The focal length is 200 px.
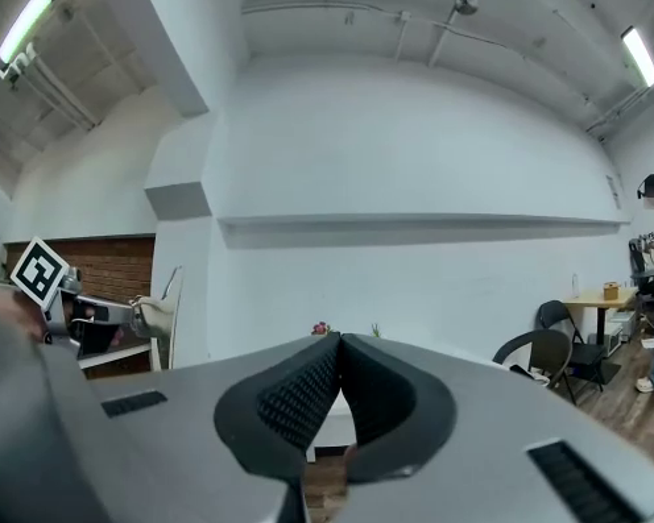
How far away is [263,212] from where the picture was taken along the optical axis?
107.0cm

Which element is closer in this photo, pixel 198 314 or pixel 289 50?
pixel 198 314

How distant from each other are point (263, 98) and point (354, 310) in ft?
5.37

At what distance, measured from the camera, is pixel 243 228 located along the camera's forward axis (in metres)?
1.21

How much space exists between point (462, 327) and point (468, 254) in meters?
0.50

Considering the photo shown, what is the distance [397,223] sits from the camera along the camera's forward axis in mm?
1221

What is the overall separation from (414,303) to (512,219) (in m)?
1.05

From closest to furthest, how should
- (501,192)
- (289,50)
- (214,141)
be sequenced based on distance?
1. (214,141)
2. (501,192)
3. (289,50)

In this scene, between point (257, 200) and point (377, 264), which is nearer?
point (257, 200)

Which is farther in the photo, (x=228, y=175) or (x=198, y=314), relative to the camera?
(x=228, y=175)

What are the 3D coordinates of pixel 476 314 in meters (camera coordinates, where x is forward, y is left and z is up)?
(1.173, -1.020, -0.394)

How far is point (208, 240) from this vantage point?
40.89 inches

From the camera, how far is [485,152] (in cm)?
113.1

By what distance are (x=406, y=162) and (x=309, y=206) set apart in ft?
2.25

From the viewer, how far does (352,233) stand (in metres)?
1.21

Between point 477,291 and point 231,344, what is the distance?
5.410 ft

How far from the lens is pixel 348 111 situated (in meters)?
1.16

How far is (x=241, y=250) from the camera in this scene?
1.20m

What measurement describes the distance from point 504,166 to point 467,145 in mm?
369

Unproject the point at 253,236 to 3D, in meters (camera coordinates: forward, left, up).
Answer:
(1.209, 0.458, 0.149)

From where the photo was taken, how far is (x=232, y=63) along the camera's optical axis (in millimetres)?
1057

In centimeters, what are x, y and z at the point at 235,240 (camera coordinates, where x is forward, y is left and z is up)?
(120.7, 58.1, 12.3)

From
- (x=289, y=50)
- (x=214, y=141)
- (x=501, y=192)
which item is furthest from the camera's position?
(x=289, y=50)
